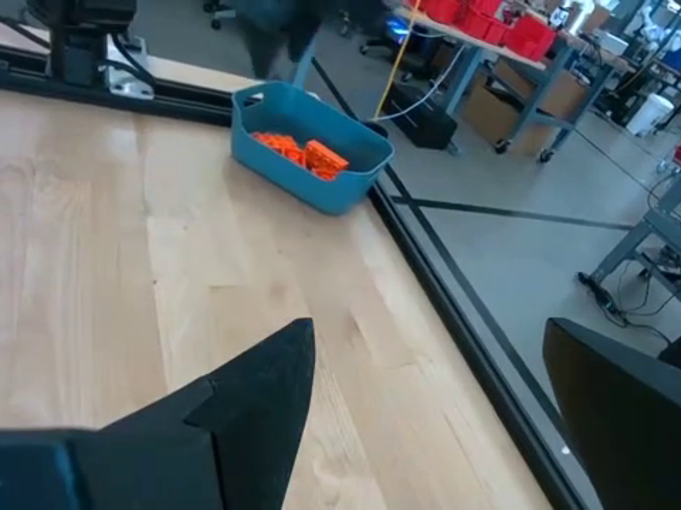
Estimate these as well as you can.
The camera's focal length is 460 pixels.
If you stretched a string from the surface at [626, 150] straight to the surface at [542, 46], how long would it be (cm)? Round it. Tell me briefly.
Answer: 284 centimetres or so.
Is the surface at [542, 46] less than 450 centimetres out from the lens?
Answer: Yes.
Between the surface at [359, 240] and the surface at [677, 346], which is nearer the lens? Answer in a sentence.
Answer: The surface at [359, 240] is the nearer one.
